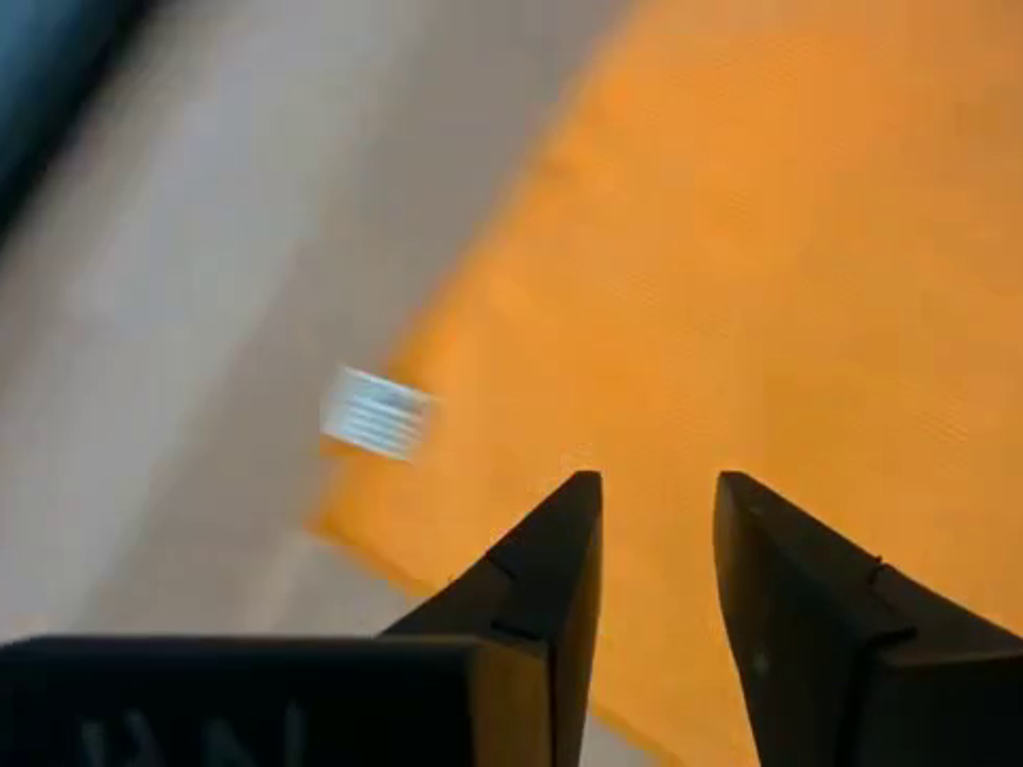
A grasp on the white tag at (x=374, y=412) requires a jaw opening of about 0.022 meters.
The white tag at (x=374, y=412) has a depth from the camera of 0.209 meters.
